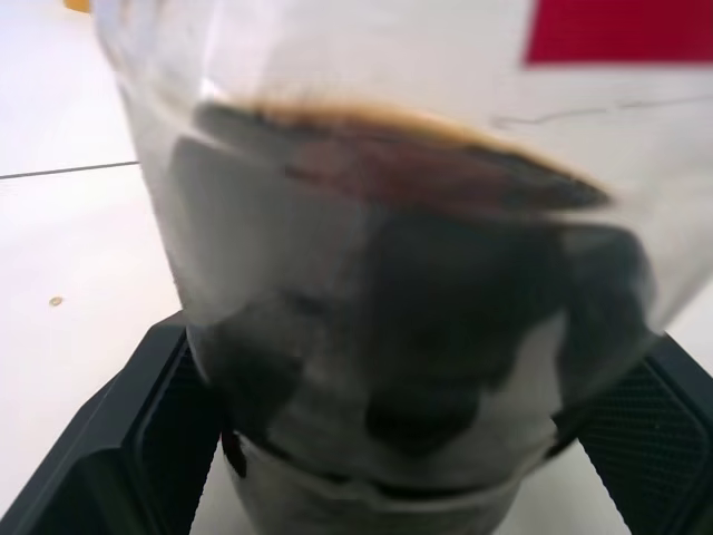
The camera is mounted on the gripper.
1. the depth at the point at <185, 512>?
Estimated at 7 centimeters.
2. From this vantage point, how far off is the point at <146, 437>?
Close to 6 centimeters.
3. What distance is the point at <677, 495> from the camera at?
The point at <677, 495> sits about 6 centimeters away.
